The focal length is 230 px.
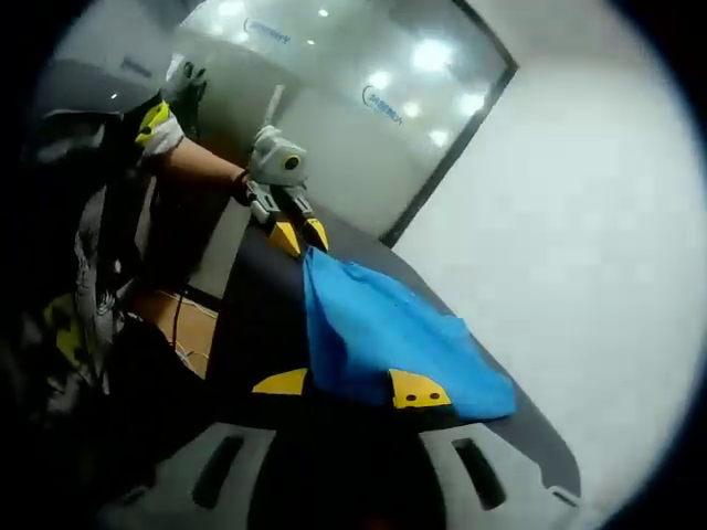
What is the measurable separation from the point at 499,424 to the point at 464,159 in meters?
1.175

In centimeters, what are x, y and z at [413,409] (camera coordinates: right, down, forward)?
(2.3, 5.4, 7.3)

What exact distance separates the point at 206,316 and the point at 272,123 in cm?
105.6

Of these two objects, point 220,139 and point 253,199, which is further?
point 220,139

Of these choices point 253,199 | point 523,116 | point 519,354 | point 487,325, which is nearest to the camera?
point 253,199

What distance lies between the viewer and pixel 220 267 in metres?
1.109

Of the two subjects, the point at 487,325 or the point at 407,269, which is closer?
the point at 487,325

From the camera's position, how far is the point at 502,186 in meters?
0.784

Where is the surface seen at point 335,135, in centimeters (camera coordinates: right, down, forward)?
(-7.3, -57.1, 92.2)

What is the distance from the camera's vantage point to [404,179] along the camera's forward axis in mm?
1105

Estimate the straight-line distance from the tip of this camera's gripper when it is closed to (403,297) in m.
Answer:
0.234

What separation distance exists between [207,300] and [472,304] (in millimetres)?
1315

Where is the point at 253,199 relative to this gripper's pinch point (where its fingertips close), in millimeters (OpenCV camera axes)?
(-147, -145, 167)

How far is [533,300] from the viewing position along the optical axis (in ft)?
1.786

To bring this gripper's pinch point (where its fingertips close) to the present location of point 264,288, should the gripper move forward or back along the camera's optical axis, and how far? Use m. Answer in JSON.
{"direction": "forward", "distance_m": 0.079}

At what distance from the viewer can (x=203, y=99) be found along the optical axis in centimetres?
66.6

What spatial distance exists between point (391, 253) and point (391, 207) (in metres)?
0.290

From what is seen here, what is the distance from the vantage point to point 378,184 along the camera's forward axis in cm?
108.9

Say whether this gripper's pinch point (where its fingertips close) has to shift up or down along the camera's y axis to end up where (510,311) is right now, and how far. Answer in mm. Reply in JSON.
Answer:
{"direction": "down", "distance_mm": 92}

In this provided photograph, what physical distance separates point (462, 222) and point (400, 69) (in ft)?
2.604

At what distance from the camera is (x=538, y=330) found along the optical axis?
49.3 centimetres

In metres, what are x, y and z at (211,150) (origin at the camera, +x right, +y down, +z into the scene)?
(-0.618, -0.501, 0.807)

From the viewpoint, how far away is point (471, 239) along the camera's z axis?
0.834 meters

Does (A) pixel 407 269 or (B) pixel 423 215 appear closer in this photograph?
(A) pixel 407 269

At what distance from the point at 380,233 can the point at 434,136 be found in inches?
23.78

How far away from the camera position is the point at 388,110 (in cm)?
90.8

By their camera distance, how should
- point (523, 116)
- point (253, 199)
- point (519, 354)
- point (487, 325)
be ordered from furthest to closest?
point (523, 116) → point (487, 325) → point (519, 354) → point (253, 199)
